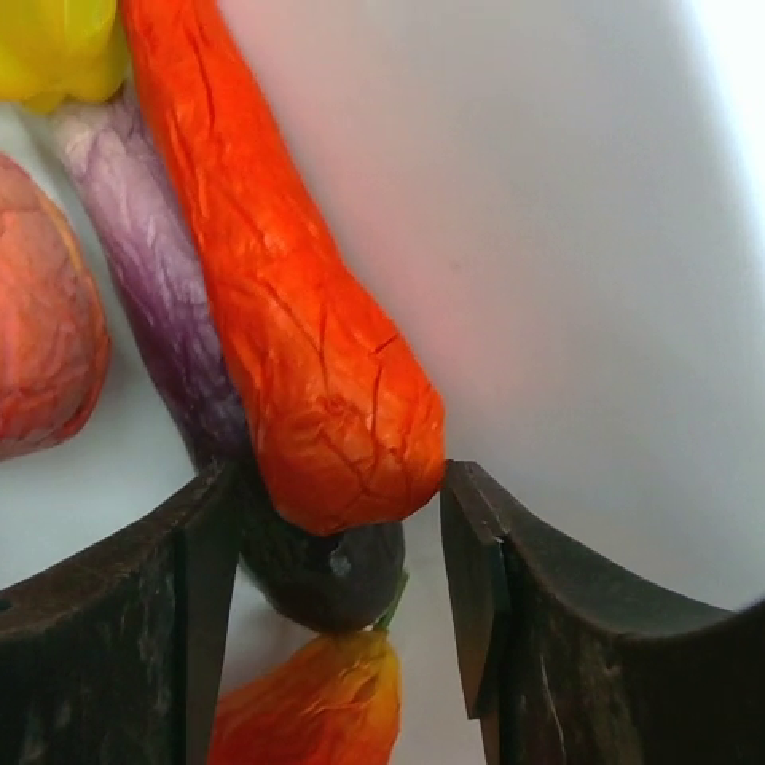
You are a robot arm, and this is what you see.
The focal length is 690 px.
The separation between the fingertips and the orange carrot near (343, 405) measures 0.8 inches.
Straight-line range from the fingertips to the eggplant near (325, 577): 1.4 inches.
